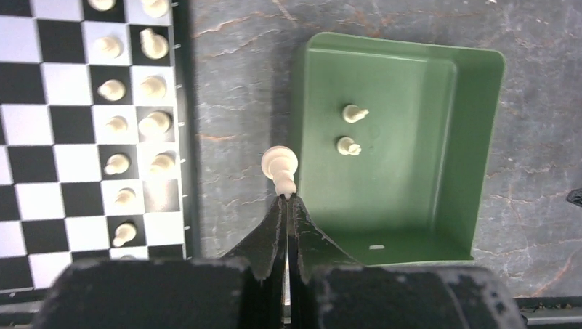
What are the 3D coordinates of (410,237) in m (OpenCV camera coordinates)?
(0.132, 0.080, 0.345)

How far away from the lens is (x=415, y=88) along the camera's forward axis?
1.061 ft

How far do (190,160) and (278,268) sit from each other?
226 mm

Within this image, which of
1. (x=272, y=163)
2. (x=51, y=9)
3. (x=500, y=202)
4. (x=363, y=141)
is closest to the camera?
(x=272, y=163)

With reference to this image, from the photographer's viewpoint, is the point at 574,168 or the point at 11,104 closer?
the point at 11,104

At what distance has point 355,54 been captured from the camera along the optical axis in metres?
0.301

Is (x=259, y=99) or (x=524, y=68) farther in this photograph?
(x=524, y=68)

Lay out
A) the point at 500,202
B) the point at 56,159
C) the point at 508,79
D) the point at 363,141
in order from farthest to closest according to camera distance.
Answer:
the point at 500,202, the point at 508,79, the point at 363,141, the point at 56,159

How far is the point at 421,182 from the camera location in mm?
350

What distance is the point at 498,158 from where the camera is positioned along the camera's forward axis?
0.366 meters

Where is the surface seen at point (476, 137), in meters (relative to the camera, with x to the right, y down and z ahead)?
(0.181, -0.026, 0.305)

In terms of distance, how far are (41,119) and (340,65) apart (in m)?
0.257

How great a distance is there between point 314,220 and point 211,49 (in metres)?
0.194

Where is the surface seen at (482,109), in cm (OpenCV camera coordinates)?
(18.3, -5.3, 29.7)

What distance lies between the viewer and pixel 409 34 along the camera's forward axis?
31.0 cm

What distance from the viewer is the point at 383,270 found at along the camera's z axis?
0.110 ft

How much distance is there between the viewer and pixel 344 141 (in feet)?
1.028

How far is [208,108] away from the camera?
286 mm

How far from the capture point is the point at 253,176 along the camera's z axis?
30.9cm

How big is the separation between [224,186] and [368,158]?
0.150 metres

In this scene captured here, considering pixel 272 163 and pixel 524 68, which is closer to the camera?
pixel 272 163

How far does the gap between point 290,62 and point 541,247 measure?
0.411 m

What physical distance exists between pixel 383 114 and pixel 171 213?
0.746 ft
